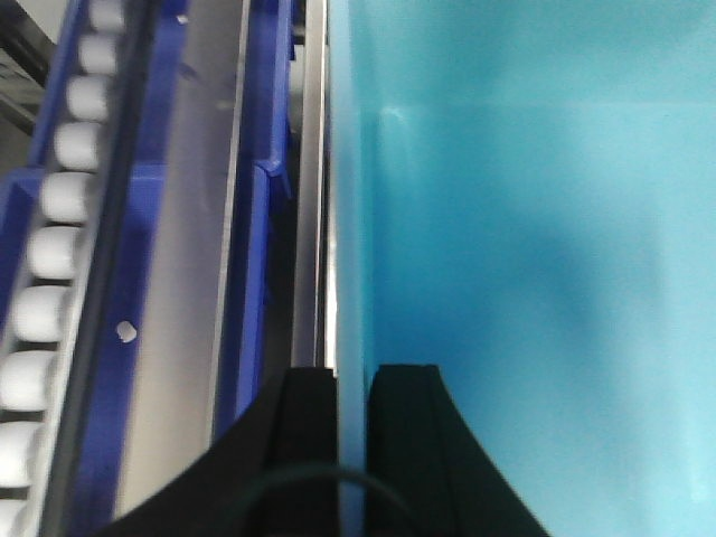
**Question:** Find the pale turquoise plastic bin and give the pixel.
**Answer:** column 537, row 223

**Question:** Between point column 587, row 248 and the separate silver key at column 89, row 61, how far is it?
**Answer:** Not in view.

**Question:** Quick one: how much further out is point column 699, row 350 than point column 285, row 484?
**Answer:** 12.0 centimeters.

